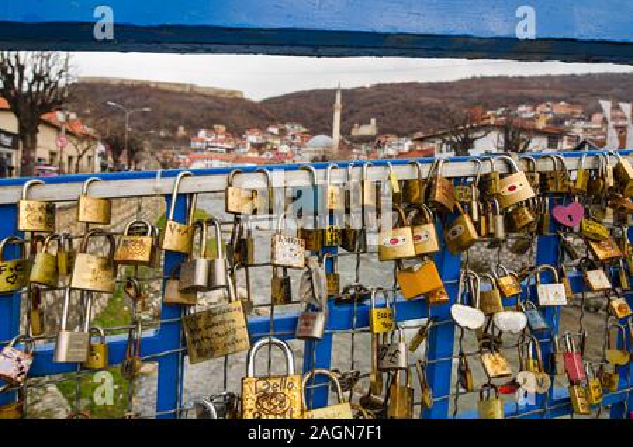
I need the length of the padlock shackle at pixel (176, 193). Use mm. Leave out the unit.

55

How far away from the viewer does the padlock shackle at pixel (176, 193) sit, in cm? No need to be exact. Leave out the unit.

80

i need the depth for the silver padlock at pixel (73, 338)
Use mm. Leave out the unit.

759

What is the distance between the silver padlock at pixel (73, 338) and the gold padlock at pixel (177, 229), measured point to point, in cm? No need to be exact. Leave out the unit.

16

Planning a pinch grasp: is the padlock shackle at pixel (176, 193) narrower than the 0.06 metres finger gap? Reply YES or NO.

YES

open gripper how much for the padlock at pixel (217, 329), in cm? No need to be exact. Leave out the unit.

8

